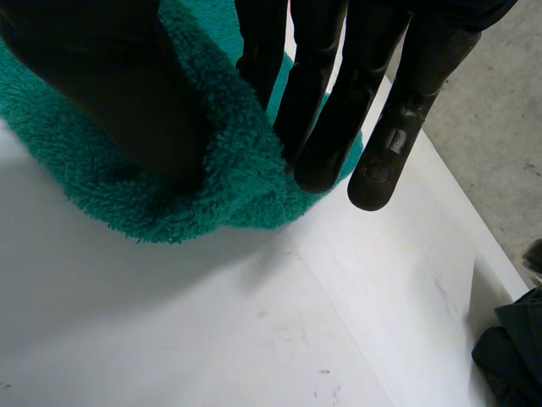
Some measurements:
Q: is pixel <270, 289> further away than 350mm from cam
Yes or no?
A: No
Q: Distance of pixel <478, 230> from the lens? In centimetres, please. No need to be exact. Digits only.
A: 54
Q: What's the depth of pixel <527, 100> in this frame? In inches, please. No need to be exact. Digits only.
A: 21
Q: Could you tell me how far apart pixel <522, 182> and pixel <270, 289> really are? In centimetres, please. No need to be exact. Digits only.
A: 60
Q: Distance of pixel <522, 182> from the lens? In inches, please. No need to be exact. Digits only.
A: 22
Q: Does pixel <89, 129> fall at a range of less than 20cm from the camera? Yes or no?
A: Yes
